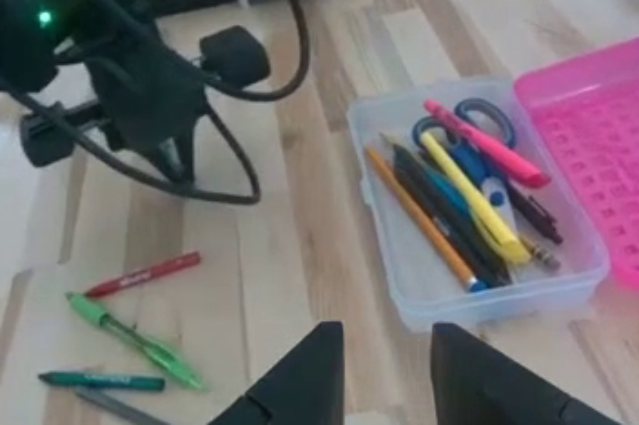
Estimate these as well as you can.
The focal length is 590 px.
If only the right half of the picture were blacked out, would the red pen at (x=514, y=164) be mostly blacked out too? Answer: Yes.
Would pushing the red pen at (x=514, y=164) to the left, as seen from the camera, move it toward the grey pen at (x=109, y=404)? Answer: Yes.
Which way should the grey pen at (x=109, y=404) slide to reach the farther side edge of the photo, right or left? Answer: Right.
